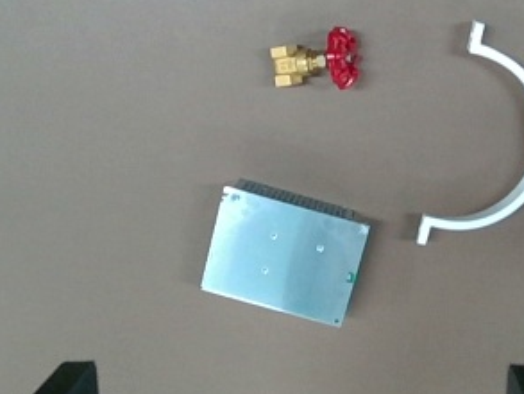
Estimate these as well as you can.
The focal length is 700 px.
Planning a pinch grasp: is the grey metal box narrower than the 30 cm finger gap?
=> Yes
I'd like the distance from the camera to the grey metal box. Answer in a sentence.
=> The depth at the grey metal box is 60.5 cm.
